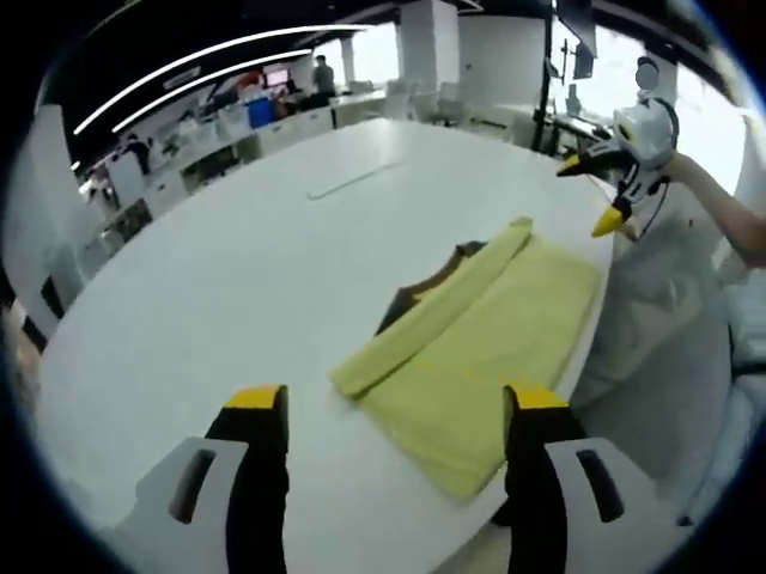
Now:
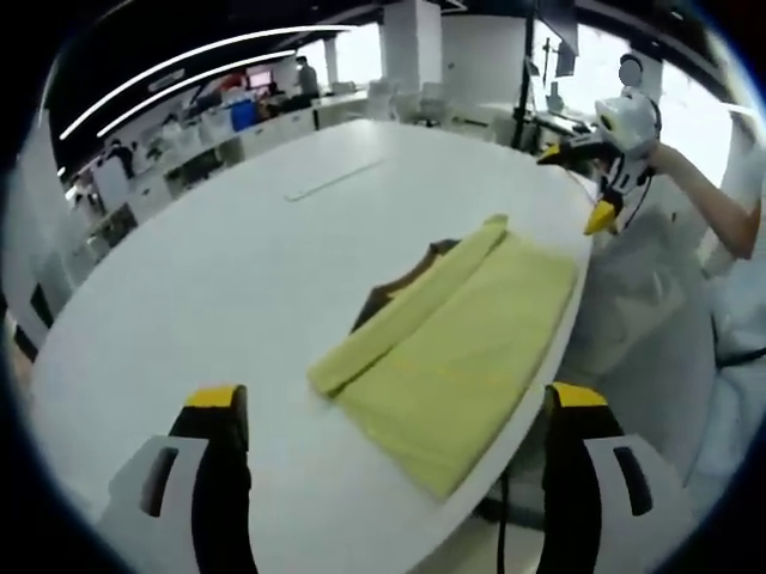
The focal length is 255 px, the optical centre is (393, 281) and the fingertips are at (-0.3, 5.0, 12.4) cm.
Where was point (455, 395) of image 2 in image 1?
[480, 399]
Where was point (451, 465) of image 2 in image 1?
[474, 470]
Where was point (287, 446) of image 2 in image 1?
[308, 448]
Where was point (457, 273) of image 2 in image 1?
[484, 276]
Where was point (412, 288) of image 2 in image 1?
[439, 291]
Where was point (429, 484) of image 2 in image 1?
[450, 489]
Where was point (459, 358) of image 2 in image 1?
[484, 362]
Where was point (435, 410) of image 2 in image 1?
[459, 415]
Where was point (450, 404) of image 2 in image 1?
[475, 409]
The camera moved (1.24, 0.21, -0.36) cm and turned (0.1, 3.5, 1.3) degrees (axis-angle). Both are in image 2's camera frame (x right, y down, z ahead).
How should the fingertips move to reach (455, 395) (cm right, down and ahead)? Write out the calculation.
Match in image 1: (480, 399)
Lens distortion: too large to triangulate
Estimated depth ≈ 22.0 cm
Right of the camera ≈ 5.9 cm
Down from the camera ≈ 10.9 cm
From the fingertips = (right, down, depth) - fingertips = (5.9, 10.9, 22.0) - (-0.3, 5.0, 12.4) = (6.2, 5.9, 9.6) cm
Would closing now pinch that exact spot? no
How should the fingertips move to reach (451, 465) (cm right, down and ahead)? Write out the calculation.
Match in image 1: (474, 470)
Lens distortion: too large to triangulate
Estimated depth ≈ 17.1 cm
Right of the camera ≈ 5.0 cm
Down from the camera ≈ 15.8 cm
From the fingertips = (right, down, depth) - fingertips = (5.0, 15.8, 17.1) - (-0.3, 5.0, 12.4) = (5.3, 10.8, 4.7) cm
Would closing now pinch that exact spot? no
